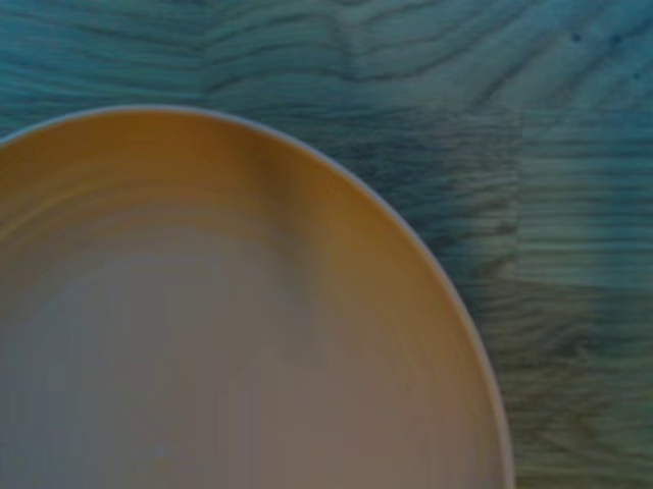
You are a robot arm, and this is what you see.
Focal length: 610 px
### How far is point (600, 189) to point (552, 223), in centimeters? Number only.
1.6

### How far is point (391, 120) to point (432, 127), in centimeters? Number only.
1.2

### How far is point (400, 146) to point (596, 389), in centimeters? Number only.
8.5

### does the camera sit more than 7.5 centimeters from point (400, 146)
Yes

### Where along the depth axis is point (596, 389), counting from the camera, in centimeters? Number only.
16.5

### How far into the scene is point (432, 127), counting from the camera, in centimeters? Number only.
17.3

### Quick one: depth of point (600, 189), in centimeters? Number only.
16.7

